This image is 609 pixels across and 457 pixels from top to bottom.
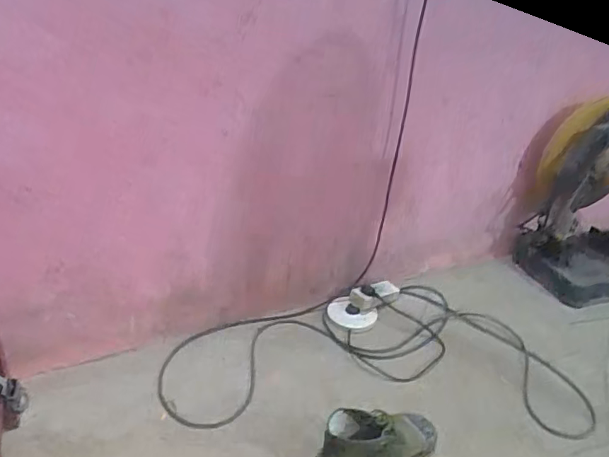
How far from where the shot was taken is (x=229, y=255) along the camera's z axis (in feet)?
4.04

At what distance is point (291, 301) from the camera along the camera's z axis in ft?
4.33

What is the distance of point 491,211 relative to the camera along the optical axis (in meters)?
1.66

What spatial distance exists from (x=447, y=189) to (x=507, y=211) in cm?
19.9

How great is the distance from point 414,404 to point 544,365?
1.229ft

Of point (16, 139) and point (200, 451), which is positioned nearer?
point (16, 139)

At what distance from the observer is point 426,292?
1.49m

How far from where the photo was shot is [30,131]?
0.89 metres

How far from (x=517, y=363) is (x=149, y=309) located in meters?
0.86

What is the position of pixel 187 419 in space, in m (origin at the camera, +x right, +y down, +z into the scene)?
(-0.230, 0.378, 1.069)

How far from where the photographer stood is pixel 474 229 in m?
1.66

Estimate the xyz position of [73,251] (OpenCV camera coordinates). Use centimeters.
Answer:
(-44.8, 4.5, 105.7)

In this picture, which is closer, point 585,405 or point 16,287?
point 16,287

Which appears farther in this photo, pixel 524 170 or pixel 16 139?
pixel 524 170

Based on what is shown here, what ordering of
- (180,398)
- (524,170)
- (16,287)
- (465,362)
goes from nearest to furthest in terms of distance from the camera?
(16,287), (180,398), (465,362), (524,170)

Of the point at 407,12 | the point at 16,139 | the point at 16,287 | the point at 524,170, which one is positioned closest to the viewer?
the point at 16,139

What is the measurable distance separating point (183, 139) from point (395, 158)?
71.4 cm

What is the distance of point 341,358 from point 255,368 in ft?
0.66

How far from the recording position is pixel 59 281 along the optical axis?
3.459 feet

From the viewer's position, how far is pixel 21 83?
0.82 meters

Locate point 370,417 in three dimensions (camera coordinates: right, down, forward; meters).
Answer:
(0.118, 0.336, 0.949)

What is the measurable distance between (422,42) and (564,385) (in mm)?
923

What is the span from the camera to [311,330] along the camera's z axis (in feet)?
4.33
